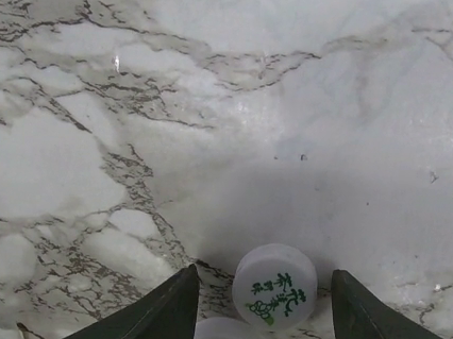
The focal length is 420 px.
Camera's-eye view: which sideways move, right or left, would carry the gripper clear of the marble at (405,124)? Left
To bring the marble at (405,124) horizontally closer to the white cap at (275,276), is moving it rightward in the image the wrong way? Yes
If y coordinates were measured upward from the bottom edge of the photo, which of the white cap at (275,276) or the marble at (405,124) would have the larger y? The marble
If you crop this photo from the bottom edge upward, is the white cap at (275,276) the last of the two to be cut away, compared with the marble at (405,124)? No
